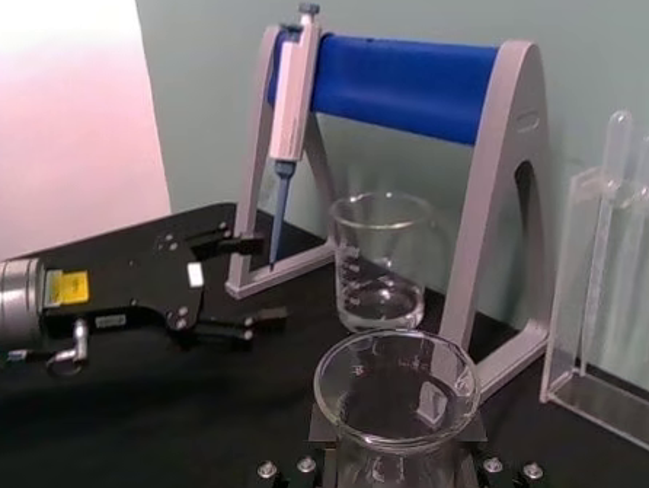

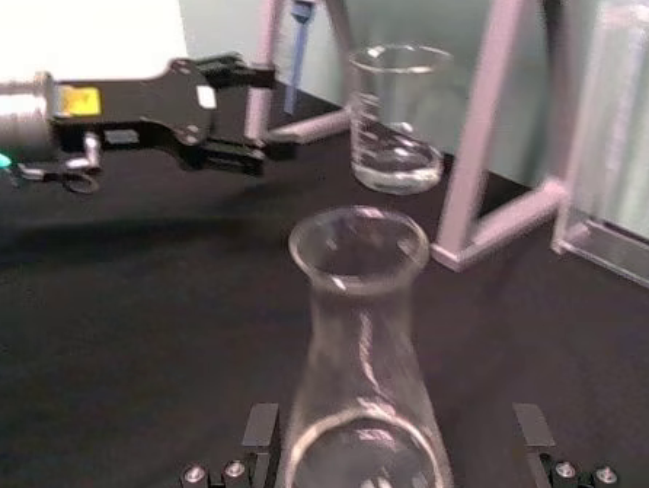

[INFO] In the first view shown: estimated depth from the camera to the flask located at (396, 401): 17 cm
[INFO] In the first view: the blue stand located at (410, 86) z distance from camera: 43 cm
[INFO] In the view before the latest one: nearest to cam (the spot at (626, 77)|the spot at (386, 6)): the spot at (626, 77)
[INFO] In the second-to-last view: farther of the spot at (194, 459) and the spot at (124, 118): the spot at (124, 118)
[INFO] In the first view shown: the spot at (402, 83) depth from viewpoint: 44 cm
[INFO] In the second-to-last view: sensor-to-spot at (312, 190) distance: 74 cm
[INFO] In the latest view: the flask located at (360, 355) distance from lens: 20 cm
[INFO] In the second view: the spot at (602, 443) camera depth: 29 cm
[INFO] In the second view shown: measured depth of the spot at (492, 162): 56 cm
